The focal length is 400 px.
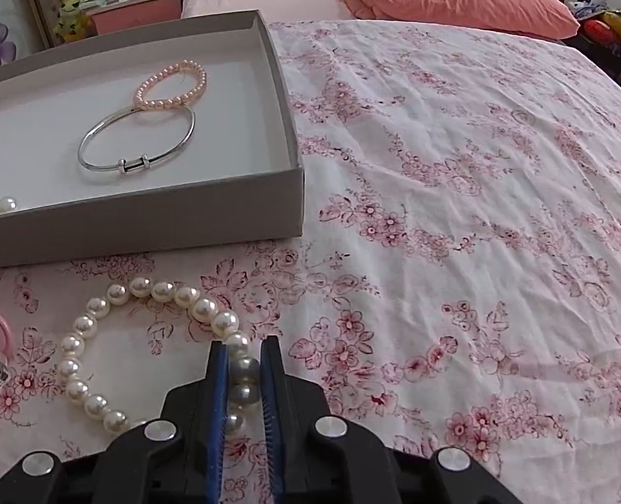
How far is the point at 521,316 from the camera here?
0.457ft

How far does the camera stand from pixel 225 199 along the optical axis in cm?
13.6

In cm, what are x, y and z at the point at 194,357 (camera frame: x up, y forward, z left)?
(-3.6, 12.6, 3.8)

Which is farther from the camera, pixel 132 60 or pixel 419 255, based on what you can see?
pixel 132 60

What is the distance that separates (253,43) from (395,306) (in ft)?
0.731

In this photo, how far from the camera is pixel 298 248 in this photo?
15.7 cm

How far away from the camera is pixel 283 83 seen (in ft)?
0.580

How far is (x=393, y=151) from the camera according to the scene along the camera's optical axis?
199 millimetres

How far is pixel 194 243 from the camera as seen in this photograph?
0.151 m

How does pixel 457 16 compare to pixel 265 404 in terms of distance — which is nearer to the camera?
pixel 265 404

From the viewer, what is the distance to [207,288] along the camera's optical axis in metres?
0.144

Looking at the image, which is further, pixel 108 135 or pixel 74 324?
pixel 108 135

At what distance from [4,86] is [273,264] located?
29.9 cm

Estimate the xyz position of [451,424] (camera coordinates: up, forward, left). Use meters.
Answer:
(-0.054, 0.114, -0.047)

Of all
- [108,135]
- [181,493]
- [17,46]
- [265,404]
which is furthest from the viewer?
[17,46]

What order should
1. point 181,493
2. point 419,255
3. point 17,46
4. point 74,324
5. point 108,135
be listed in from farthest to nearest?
point 17,46
point 108,135
point 419,255
point 74,324
point 181,493

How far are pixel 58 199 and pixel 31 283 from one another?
5.3cm

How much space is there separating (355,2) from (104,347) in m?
1.387

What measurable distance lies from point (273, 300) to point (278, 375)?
49 mm

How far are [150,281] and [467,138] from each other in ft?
0.601

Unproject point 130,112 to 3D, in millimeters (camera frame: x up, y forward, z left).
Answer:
(89, 220, 110)

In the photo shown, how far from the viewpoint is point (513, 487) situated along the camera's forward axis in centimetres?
9.8

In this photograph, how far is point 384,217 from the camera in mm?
170
